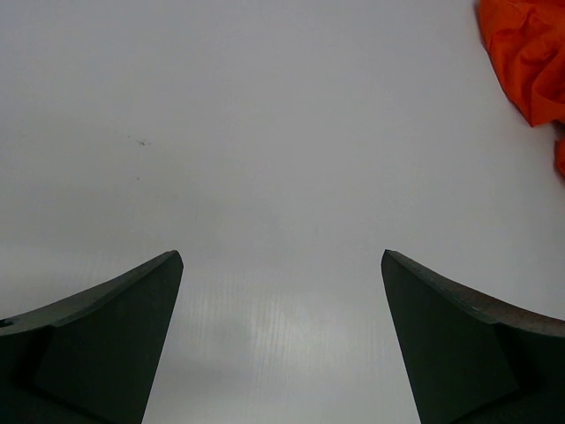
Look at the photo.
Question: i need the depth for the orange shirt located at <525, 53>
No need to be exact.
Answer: 46 cm

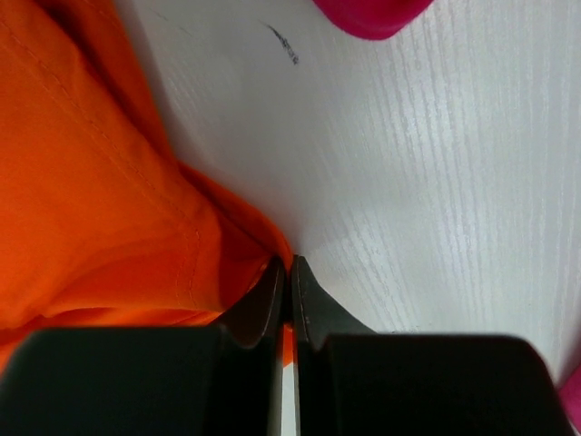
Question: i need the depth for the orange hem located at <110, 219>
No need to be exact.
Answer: 14 cm

